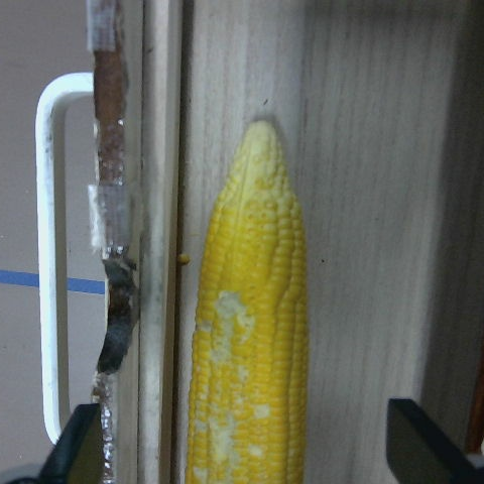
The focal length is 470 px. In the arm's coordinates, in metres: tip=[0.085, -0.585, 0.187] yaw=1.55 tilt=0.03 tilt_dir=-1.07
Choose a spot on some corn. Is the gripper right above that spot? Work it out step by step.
Corn: at (247, 397)
Where the gripper would land: (238, 383)
Gap right in the image ≈ 0.003 m
Gap up in the image ≈ -0.006 m
Image right, in the arm's axes = (cos(yaw), sin(yaw)) = (cos(1.55), sin(1.55)) = (0.021, 1.000)
Image up, in the arm's axes = (-sin(yaw), cos(yaw)) = (-1.000, 0.021)
Move = gap right × image right + gap up × image up = 0.003 × (0.021, 1.000) + (-0.006) × (-1.000, 0.021) = (0.006, 0.003) m
Target = tip + move = (0.085, -0.585) + (0.006, 0.003) = (0.091, -0.582) m
Length of the move = √(0.006² + 0.003²) = 0.007 m
Lined up (within 0.02 m)? 0.007 < 0.02, so yes
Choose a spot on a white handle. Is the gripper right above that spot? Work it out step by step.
White handle: at (75, 86)
Where the gripper would land: (238, 383)
Gap right in the image ≈ -0.061 m
Gap up in the image ≈ 0.117 m
Image right, in the arm's axes = (cos(yaw), sin(yaw)) = (cos(1.55), sin(1.55)) = (0.021, 1.000)
Image up, in the arm's axes = (-sin(yaw), cos(yaw)) = (-1.000, 0.021)
Move = gap right × image right + gap up × image up = -0.061 × (0.021, 1.000) + 0.117 × (-1.000, 0.021) = (-0.118, -0.059) m
Target = tip + move = (0.085, -0.585) + (-0.118, -0.059) = (-0.033, -0.644) m
Length of the move = √((-0.118)² + (-0.059)²) = 0.132 m
Lined up (within 0.02 m)? 0.132 ≥ 0.02, so no
